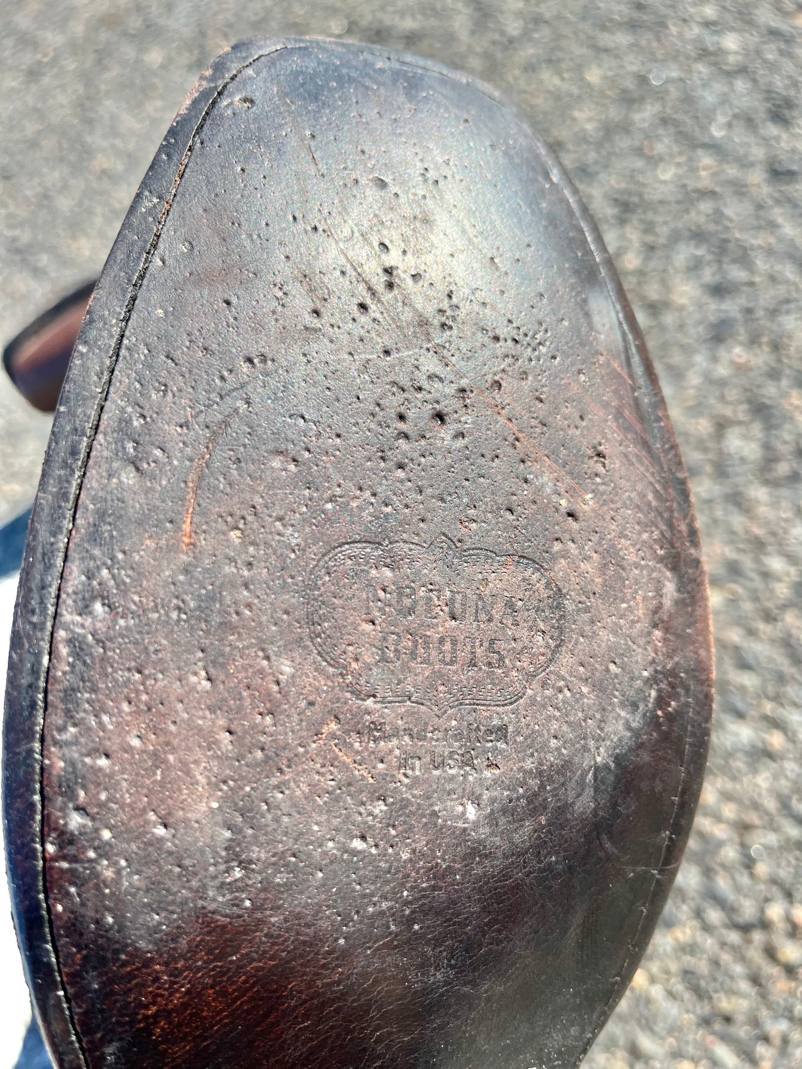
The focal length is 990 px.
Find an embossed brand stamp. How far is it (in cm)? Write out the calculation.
Location: (434, 622)
Edges: (308, 609), (563, 635)
Span in the image = sqrt((563 - 308)^2 + (635 - 609)^2) = 256 px
Physical span ≈ 3.9 cm
Distance = focal length * physical span / span in the image = 990 * 3.9 / 256 = 15.1 cm
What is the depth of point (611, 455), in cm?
16.4
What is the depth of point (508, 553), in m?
0.155
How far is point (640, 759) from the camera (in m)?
0.161
